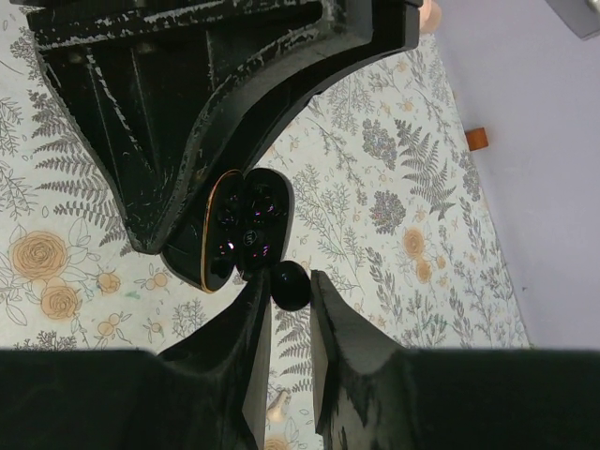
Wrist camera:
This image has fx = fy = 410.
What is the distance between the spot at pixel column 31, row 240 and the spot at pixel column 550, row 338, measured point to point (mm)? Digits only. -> 725
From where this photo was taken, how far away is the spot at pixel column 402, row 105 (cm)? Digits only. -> 56.9
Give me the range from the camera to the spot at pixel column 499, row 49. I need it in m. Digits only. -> 0.573
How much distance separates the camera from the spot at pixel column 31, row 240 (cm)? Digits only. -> 32.0
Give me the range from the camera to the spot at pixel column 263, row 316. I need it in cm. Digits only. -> 10.6
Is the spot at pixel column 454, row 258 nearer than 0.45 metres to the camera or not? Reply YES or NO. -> NO
